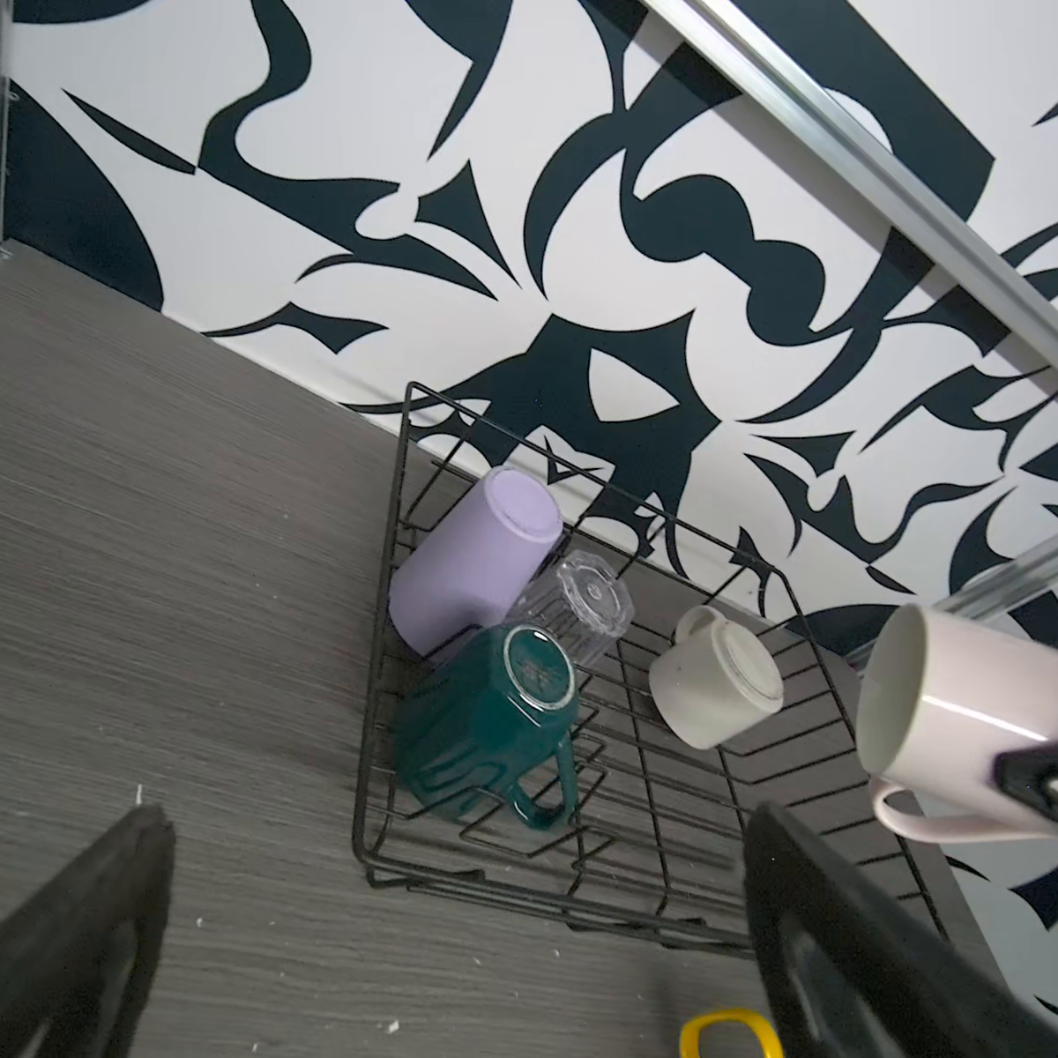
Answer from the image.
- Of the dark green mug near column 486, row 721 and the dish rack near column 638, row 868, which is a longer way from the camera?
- The dish rack.
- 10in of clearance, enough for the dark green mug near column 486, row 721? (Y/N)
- Y.
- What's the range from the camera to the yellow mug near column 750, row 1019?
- About 33.6cm.
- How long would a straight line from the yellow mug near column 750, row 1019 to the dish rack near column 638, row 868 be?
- About 11.7cm.
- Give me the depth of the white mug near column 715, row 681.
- About 49.3cm.
